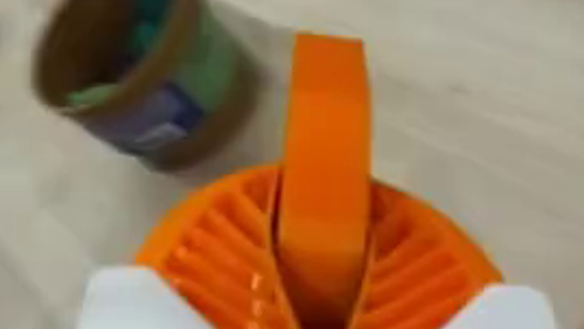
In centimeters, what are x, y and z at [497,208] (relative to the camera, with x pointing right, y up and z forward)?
(11.9, -2.5, 46.1)

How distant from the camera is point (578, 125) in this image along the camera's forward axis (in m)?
0.463

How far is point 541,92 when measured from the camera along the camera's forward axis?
0.487 metres

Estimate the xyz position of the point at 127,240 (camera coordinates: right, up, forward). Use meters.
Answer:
(-0.125, -0.058, 0.606)

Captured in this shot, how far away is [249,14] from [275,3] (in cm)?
2.6

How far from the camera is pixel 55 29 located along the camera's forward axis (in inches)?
23.46

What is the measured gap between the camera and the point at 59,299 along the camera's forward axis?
0.609m

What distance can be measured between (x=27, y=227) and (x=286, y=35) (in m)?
0.274

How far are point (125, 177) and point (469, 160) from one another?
0.292 meters

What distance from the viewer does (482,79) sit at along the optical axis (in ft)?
1.695

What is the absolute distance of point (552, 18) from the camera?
0.515 meters

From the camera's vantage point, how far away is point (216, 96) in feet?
1.852

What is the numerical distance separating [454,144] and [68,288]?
0.314 m

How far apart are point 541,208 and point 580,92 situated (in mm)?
79

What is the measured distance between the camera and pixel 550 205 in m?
0.445

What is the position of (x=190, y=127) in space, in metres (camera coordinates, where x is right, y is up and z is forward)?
(-0.070, 0.026, 0.554)

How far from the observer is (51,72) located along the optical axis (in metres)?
0.594
